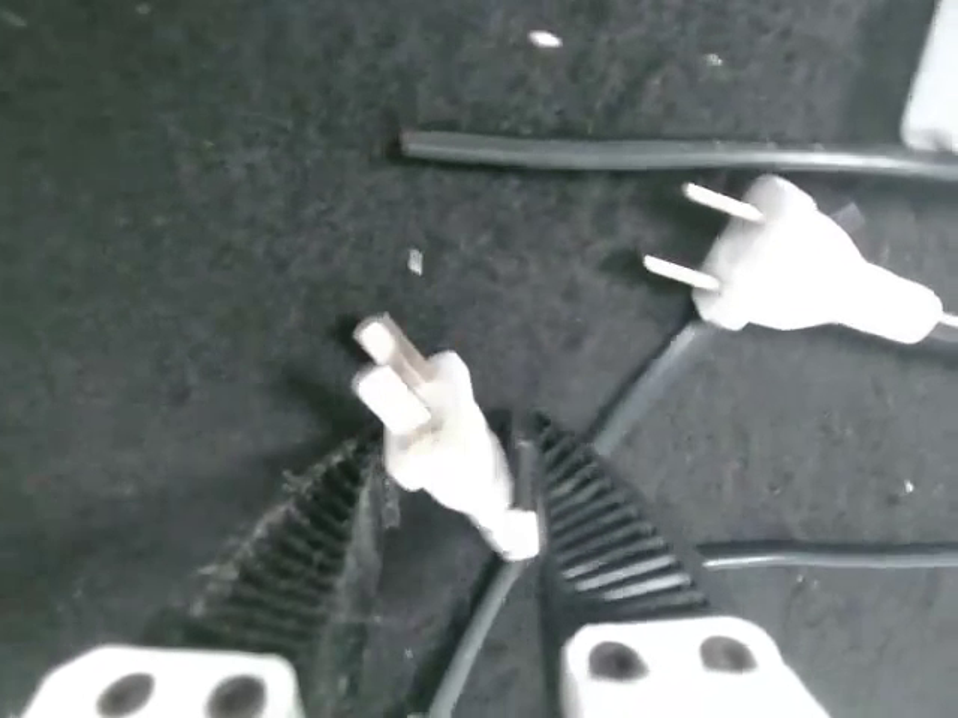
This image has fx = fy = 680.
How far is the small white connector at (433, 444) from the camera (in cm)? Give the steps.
True span: about 1.7 cm
Edges: (386, 466), (486, 421)
Span in pixels = sqrt((486 - 386)^2 + (466 - 421)^2) = 110 px
Distance from the camera = focal length * true span / span in pixels = 680 * 1.7 / 110 = 10.5 cm
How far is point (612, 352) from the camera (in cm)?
12.3
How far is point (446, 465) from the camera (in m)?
0.104
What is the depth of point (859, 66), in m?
0.114
